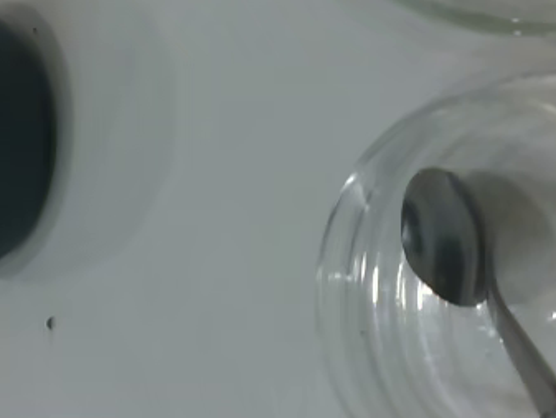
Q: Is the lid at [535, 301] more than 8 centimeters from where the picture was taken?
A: Yes.
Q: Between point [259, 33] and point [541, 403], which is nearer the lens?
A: Point [541, 403].
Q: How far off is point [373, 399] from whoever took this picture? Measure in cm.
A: 22.8 centimeters.
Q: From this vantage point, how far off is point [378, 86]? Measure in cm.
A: 23.4 centimeters.
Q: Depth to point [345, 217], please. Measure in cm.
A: 23.7 centimeters.
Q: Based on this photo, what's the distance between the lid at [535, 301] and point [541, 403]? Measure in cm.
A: 2.1 centimeters.
